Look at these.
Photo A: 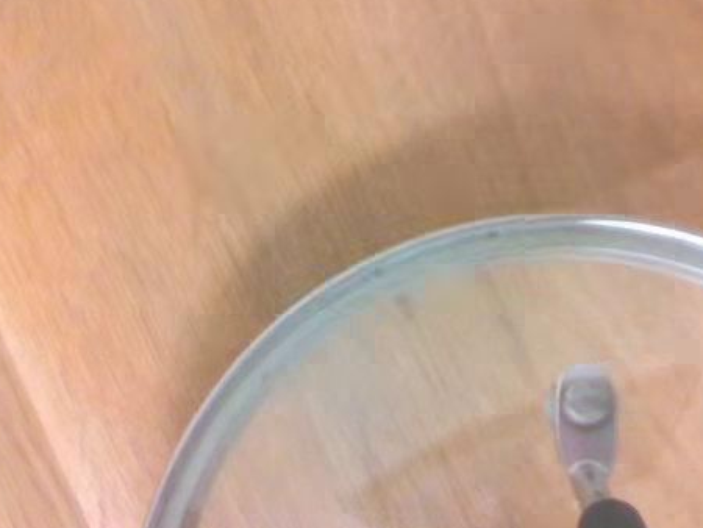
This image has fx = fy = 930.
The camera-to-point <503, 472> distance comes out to 20cm.
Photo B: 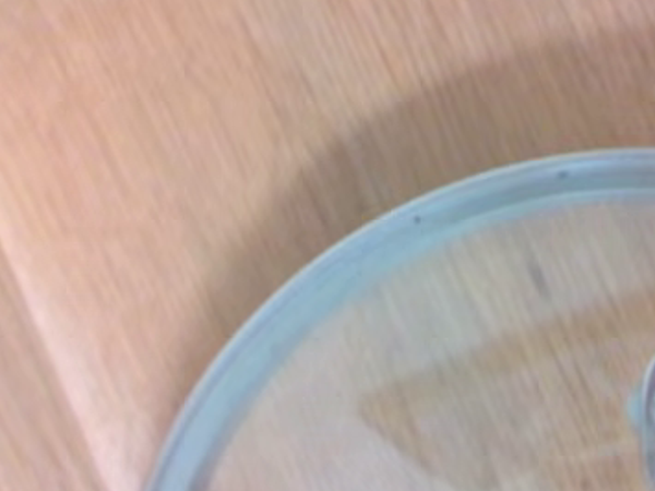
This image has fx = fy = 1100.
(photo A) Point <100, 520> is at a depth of 20cm.
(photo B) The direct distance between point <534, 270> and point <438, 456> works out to 4cm.
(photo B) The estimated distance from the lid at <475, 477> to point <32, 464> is 8cm.
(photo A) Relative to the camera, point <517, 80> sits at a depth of 20cm.
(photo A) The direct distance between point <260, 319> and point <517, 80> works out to 8cm.
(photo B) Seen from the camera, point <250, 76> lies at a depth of 19cm.
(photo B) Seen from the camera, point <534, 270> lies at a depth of 18cm.
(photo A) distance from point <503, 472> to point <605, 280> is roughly 5cm
